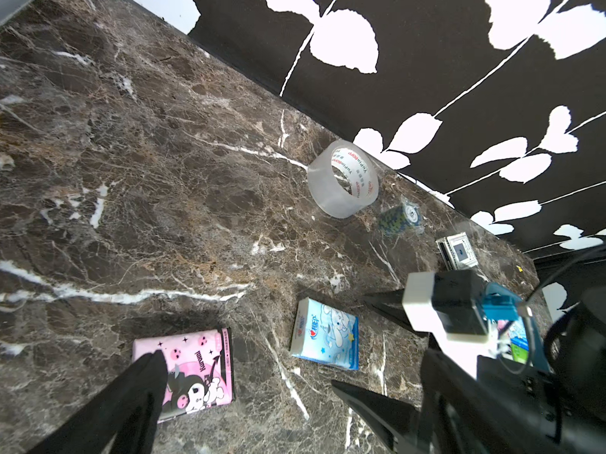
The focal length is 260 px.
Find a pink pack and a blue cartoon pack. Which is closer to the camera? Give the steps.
Pink pack: pixel (197, 353), depth ≈ 19.9 cm
Blue cartoon pack: pixel (326, 328), depth ≈ 26.8 cm
Comparison: 19.9 < 26.8
Closer: pink pack
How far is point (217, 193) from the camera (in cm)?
28.8
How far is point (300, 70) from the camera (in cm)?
39.7
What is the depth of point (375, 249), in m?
0.396
